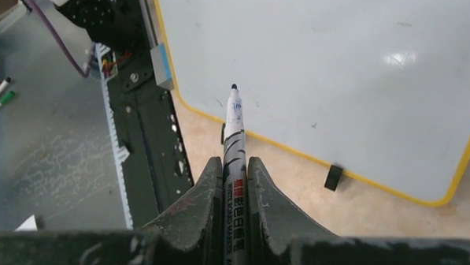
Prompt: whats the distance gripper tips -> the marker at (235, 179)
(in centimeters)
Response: 3.6

